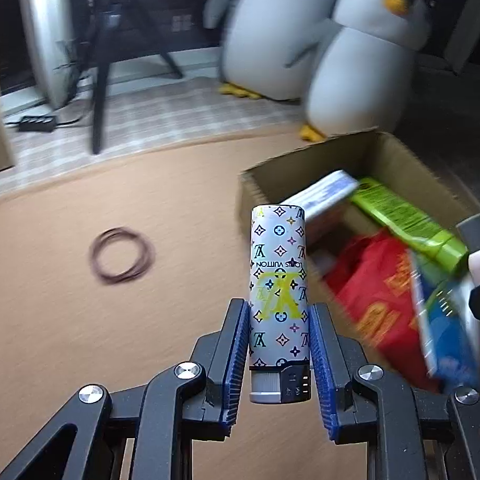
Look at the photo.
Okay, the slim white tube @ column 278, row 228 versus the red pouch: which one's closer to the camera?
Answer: The slim white tube.
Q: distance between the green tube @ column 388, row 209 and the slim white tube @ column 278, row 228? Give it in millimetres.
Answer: Around 192 mm.
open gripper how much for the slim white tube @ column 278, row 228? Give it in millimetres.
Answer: Around 22 mm.
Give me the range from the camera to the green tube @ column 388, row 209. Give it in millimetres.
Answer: Around 293 mm.
